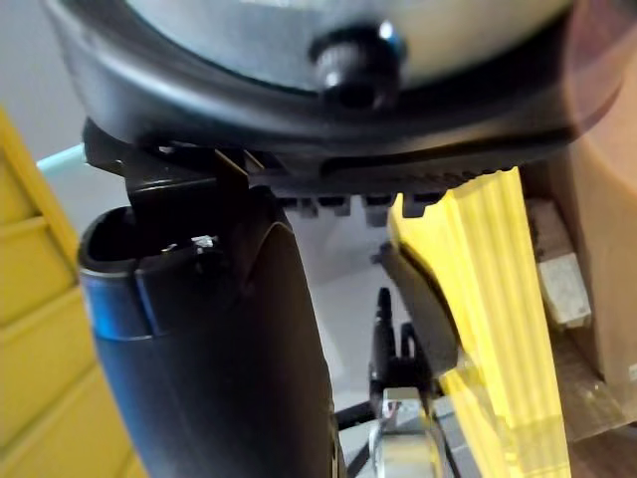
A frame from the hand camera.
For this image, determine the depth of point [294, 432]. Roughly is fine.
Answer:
8 cm
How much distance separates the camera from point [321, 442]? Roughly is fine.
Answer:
9 cm
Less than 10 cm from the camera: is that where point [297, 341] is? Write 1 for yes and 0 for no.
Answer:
1
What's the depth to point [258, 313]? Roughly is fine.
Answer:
6 cm
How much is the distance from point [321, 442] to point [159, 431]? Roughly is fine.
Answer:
5 cm
